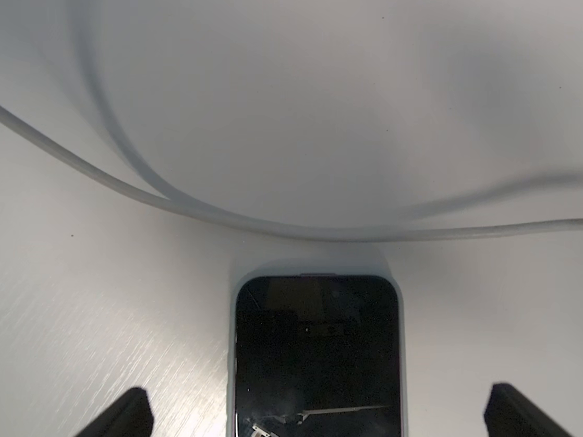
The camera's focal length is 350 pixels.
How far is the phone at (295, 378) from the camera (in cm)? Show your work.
Physical size: about 7.1 cm
Edges: (233, 378), (401, 378)
Size in the image = 401 - 233 = 168 px
Depth = focal length * physical size / size in the image = 350 * 7.1 / 168 = 14.8 cm
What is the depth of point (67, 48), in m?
0.159
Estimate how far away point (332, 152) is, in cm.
16.3
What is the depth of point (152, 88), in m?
0.160
